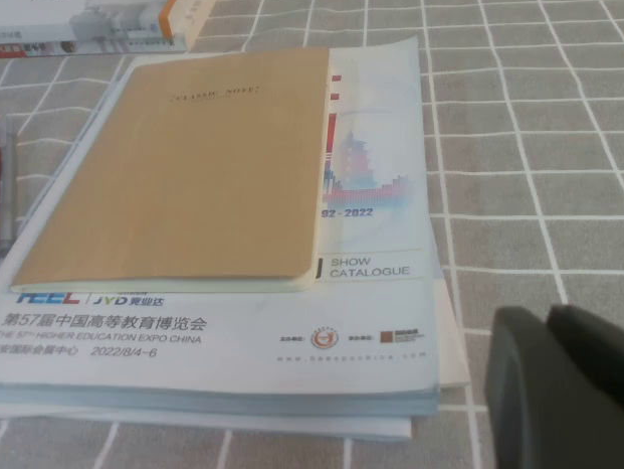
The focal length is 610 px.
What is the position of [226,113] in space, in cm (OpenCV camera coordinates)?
(-5.2, -7.4, 37.1)

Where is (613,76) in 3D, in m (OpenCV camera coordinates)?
(0.203, -0.106, 0.417)

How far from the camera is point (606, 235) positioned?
1.012 feet

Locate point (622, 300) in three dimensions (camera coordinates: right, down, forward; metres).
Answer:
(0.140, 0.030, 0.278)

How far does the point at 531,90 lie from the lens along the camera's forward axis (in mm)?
411

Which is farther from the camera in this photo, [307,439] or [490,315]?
[490,315]

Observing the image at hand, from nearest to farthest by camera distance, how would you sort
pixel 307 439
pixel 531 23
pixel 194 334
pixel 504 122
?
1. pixel 307 439
2. pixel 194 334
3. pixel 504 122
4. pixel 531 23

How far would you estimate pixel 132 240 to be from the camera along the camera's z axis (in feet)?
0.977

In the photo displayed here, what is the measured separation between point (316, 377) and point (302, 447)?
27 millimetres

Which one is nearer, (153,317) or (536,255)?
(153,317)

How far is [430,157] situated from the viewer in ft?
1.197

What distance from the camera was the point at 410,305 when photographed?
263 millimetres

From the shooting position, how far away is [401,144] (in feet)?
1.152

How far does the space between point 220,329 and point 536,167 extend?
0.205 metres

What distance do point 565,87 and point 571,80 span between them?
0.011 metres

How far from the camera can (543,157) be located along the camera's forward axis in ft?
1.172

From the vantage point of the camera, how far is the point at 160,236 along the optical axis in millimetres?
297

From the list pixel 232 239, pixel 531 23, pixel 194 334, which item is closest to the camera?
pixel 194 334

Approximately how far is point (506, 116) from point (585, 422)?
34.3cm

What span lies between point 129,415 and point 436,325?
13.3cm

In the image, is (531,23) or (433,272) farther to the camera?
(531,23)

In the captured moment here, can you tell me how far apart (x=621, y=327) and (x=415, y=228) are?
0.099m

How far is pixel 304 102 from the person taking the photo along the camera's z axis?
1.223 ft
